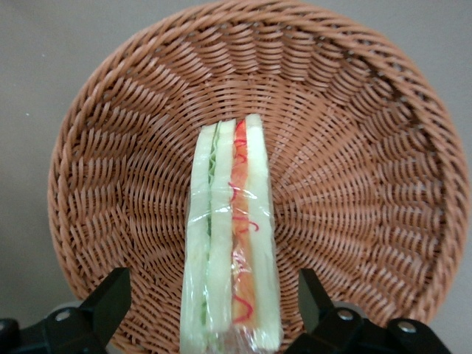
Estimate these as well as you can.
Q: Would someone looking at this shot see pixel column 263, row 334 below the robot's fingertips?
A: Yes.
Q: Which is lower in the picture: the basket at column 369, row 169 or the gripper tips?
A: The gripper tips.
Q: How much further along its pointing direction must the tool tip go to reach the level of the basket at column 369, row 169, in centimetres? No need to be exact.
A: Roughly 7 cm.
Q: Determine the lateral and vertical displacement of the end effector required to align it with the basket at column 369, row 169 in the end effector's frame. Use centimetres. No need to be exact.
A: Right 12 cm, up 5 cm.
